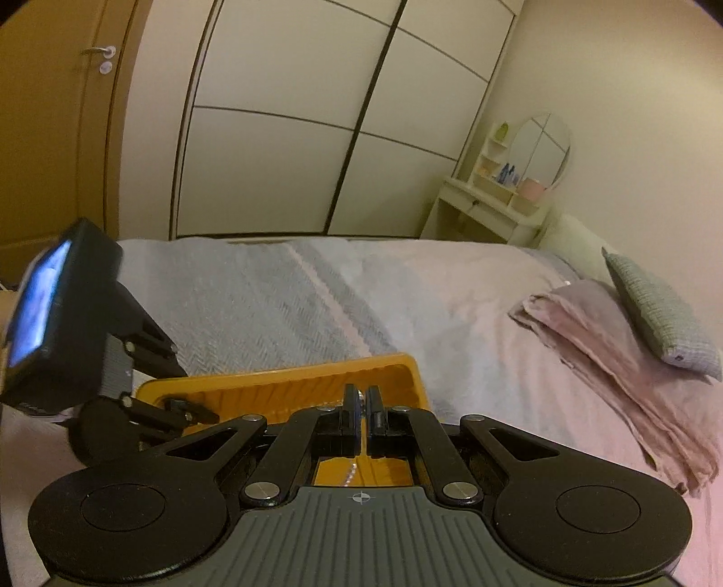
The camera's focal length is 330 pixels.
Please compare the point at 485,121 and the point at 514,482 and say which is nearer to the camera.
The point at 514,482
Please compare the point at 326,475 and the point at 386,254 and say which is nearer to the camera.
The point at 326,475
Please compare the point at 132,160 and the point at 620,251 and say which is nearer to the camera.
The point at 132,160
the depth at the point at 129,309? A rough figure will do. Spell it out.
Nineteen centimetres
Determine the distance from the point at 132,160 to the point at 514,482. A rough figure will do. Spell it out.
One hundred fifty-eight centimetres
